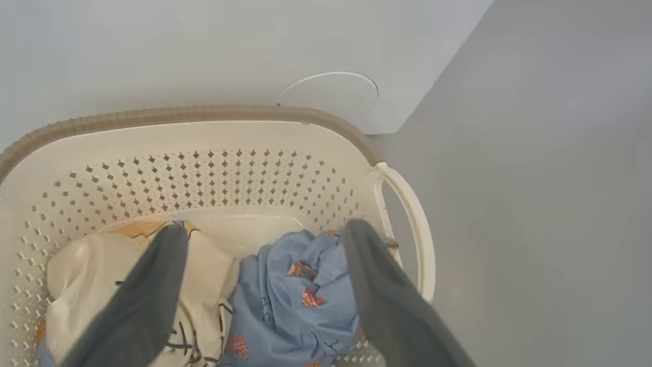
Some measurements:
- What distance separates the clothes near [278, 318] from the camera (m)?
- Somewhere near 0.299 metres.
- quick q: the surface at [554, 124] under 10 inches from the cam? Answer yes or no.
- No.
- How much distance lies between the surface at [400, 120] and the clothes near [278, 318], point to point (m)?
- Approximately 0.242 metres.
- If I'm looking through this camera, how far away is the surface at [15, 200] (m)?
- Roughly 0.242 metres from the viewpoint.
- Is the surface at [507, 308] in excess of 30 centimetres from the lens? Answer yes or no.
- Yes.
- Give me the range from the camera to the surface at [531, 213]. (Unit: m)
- Somewhere near 0.493 metres.
